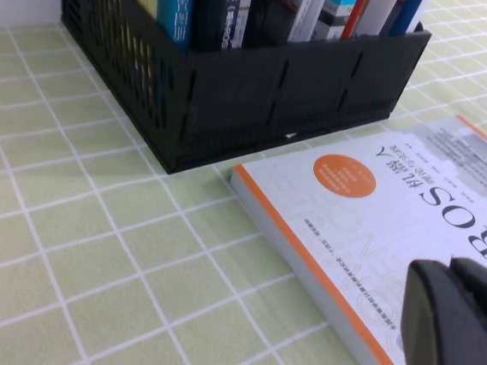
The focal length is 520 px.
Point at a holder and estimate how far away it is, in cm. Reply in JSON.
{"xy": [204, 108], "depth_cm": 37.9}
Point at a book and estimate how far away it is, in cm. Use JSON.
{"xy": [355, 208], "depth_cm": 39.3}
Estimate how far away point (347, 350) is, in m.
0.321
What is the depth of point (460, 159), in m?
0.472
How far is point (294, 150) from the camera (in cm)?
46.8
